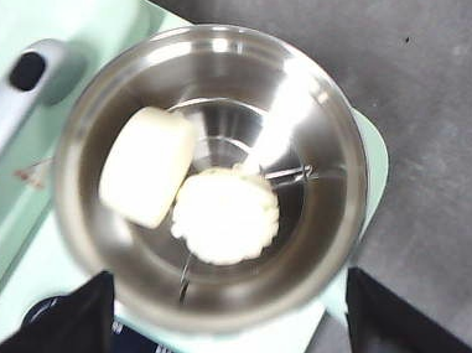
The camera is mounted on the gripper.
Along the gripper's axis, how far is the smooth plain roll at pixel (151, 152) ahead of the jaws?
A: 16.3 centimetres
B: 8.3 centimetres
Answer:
A
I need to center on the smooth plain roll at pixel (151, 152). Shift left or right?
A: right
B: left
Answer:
B
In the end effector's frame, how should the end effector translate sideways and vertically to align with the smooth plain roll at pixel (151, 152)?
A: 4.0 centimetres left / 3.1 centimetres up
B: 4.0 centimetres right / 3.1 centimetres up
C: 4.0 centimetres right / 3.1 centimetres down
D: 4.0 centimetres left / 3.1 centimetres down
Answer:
D
